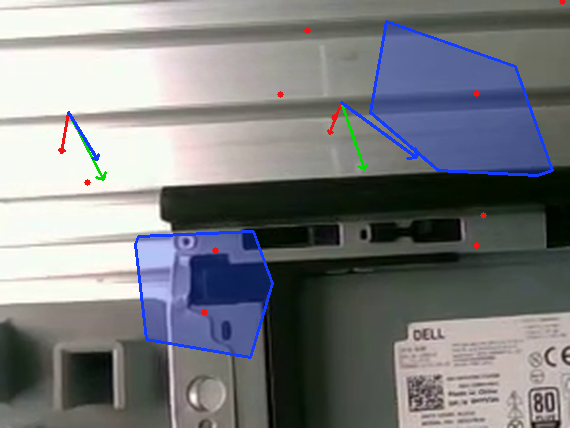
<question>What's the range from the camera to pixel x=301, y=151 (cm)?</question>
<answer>39.1 cm</answer>
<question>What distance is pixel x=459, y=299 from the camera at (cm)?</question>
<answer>21.8 cm</answer>
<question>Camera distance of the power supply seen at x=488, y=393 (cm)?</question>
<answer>21.3 cm</answer>
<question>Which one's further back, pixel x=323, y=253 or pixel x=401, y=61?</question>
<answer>Pixel x=401, y=61</answer>
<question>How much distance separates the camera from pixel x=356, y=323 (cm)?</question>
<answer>22.0 cm</answer>
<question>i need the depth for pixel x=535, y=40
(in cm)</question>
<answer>38.5 cm</answer>
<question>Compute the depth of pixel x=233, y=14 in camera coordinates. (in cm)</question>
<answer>40.5 cm</answer>
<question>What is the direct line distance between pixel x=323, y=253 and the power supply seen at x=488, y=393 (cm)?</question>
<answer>6.2 cm</answer>
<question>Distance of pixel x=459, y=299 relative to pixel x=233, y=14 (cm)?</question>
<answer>23.6 cm</answer>
